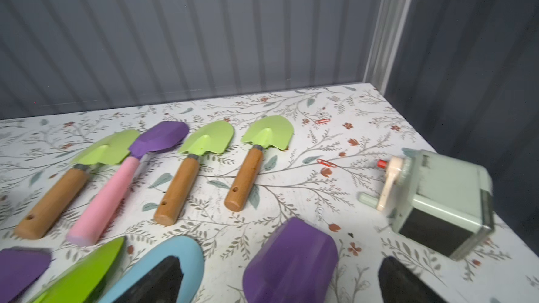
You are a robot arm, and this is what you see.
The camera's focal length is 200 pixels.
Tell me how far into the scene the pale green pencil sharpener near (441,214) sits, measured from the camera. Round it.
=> 17 centimeters
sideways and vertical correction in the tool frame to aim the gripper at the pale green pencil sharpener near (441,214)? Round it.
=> 13 centimeters right; 3 centimeters down
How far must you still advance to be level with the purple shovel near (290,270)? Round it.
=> 5 centimeters
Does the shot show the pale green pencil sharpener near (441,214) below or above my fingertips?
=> above
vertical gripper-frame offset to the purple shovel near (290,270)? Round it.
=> 7 centimeters down
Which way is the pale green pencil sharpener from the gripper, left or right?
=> right
